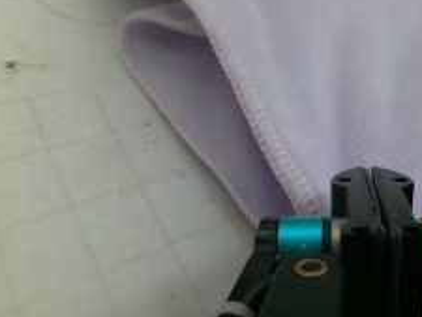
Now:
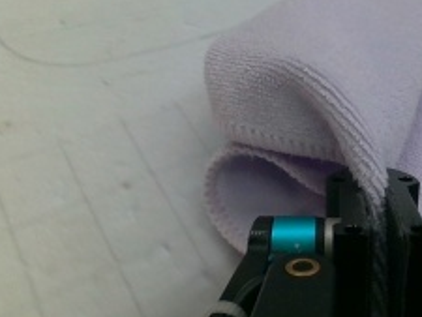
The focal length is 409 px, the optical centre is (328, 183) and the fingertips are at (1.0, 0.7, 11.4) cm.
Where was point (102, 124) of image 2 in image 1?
[126, 74]
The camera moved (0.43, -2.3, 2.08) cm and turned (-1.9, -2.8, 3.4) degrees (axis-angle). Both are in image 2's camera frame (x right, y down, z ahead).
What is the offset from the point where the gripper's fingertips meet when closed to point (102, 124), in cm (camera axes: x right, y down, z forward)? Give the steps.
Same point in image 1: (126, 74)
Lens distortion: small
Without the rotation = (126, 74) rotated by (1.9, 2.8, -3.4) degrees = (142, 73)
Parallax in y = 73 - 124 = -51 px
Pixels from centre = 73 - 183 = -110 px
Depth = (focal length * move down - pixels from centre * move ahead) / parallax = (409 * (-2.3) - (-110) * 2.08) / (-51) = (-940.7 - (-228.8)) / (-51) = -711.9 / (-51) = 14.0 cm
Right of the camera = (x - centre x) * depth / focal length = (102 - 328) * 14.0 / 409 = -7.7 cm
Down from the camera = (y - centre y) * depth / focal length = (124 - 183) * 14.0 / 409 = -2.0 cm
From the fingertips = (right, down, depth) - fingertips = (-7.7, -2.0, 14.0) - (1.0, 0.7, 11.4) = (-8.7, -2.7, 2.6) cm
Between the fingers? no
